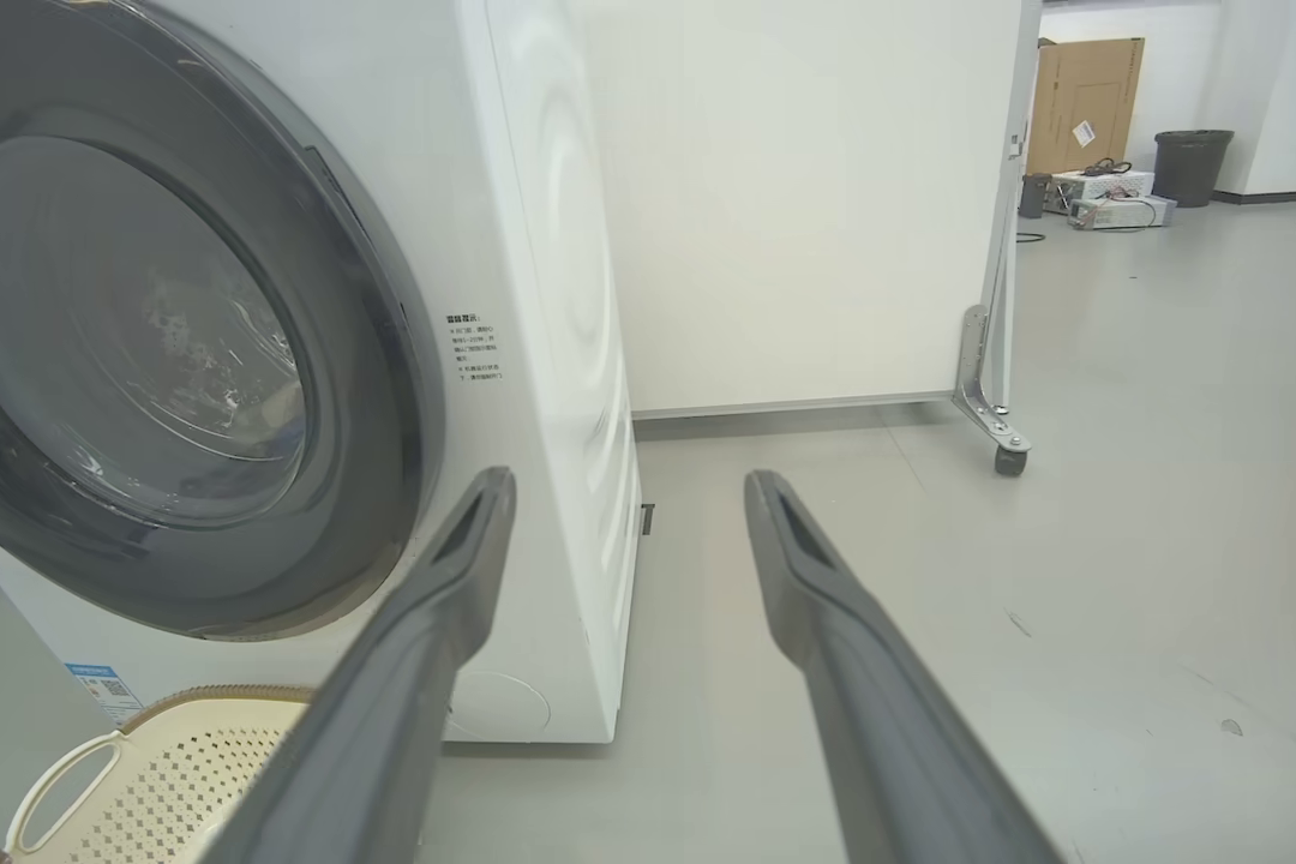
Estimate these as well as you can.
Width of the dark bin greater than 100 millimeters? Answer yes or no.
Yes.
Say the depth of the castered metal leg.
1014 millimeters.
